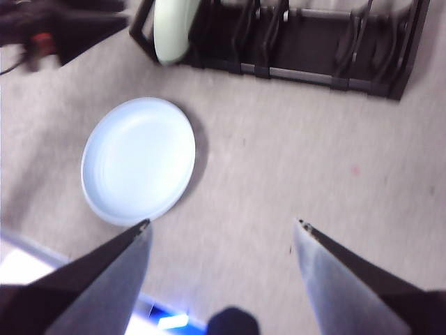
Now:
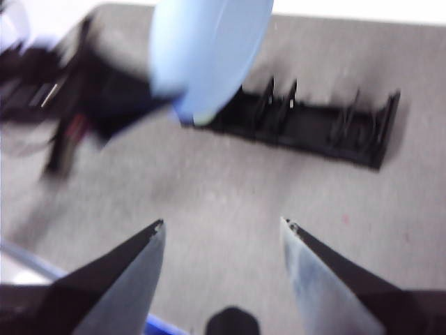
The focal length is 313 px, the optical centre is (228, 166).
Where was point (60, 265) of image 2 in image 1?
[47, 244]
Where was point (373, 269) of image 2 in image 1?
[388, 230]
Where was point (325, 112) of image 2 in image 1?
[330, 24]
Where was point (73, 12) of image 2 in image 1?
out of view
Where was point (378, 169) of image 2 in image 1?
[398, 100]
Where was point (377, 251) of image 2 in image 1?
[394, 209]
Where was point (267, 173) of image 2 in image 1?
[260, 118]
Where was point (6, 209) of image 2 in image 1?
out of view
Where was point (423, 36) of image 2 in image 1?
out of view
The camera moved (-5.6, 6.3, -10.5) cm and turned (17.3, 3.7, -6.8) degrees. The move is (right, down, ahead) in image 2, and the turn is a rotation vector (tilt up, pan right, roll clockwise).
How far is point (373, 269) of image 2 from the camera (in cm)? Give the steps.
In image 1: (388, 230)
Lens distortion: small
Corrected for the turn = (388, 230) rotated by (-17.3, -3.7, 6.8) degrees = (366, 355)
Parallax in y = 355 - 269 = 86 px
Pixels from centre = 355 - 166 = 189 px
Depth = (focal length * move down - pixels from centre * move ahead) / parallax = (313 * 6.3 - 189 * (-10.5)) / 86 = (1971.9 - (-1984.5)) / 86 = 3956.4 / 86 = 46.0 cm
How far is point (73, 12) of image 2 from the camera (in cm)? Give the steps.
In image 1: out of view, so can't triangulate
Depth ~ 99.0 cm
